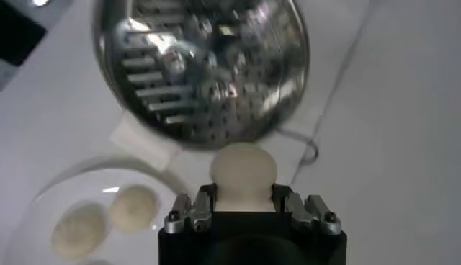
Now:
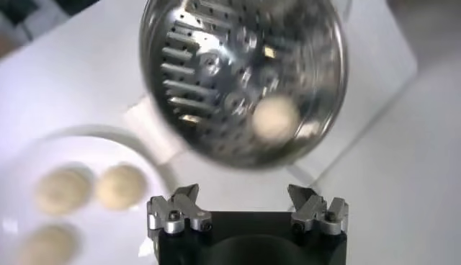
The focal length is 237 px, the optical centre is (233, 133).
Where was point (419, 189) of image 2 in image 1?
[394, 184]
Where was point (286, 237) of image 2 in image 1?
on the gripper
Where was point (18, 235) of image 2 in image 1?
out of view
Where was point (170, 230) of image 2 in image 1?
on the gripper
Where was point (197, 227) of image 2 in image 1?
on the gripper
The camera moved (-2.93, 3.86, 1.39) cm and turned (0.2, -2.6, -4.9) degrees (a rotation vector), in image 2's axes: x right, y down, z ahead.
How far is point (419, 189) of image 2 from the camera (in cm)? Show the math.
In image 1: (394, 184)
Lens distortion: small
Without the rotation = (394, 184) rotated by (-0.2, 2.6, 4.9) degrees = (405, 201)
Disparity in x = 405 - 419 = -14 px
Pixels from centre = 405 - 233 = 172 px
Depth = (focal length * move right - pixels from centre * move ahead) / disparity = (237 * (-2.93) - 172 * 1.39) / (-14) = (-694.41 - 239.08) / (-14) = -933.49 / (-14) = 66.7 cm
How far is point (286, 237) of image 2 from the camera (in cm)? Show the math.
In image 1: it moves with the camera, so can't triangulate
Depth ≈ 13.9 cm
